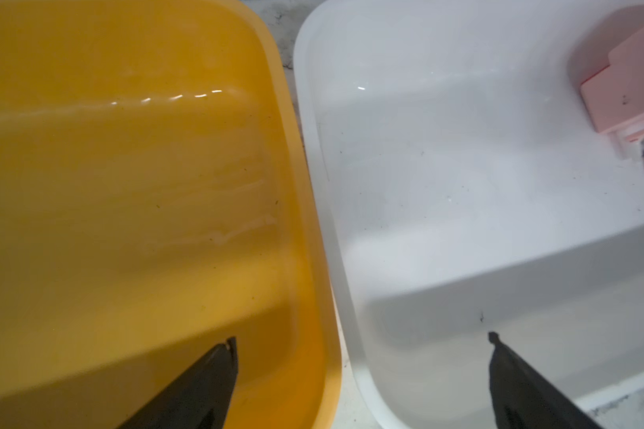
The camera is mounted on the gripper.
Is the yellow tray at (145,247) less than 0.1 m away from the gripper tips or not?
no
